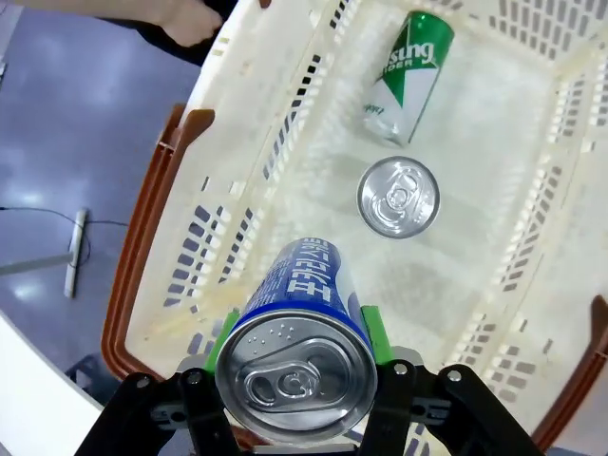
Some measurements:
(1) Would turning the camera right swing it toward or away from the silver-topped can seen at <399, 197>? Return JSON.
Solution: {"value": "toward"}
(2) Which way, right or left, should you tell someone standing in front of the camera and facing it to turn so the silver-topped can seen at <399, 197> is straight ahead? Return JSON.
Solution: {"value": "left"}
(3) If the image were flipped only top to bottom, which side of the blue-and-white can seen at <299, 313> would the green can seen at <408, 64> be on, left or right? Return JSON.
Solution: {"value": "right"}
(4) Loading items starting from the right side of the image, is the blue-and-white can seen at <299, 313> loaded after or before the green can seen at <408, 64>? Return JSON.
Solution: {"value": "after"}
